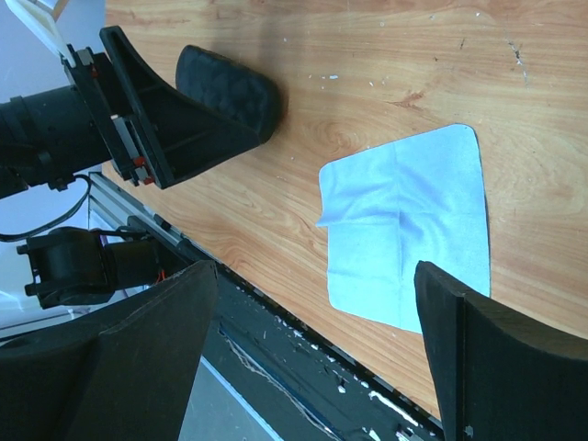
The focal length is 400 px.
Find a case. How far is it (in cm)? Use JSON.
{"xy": [230, 91], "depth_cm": 35.9}
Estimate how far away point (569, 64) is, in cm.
20.0
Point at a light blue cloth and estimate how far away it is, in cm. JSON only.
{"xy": [407, 225], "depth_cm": 27.2}
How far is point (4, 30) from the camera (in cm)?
58.3
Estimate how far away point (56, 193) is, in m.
0.706
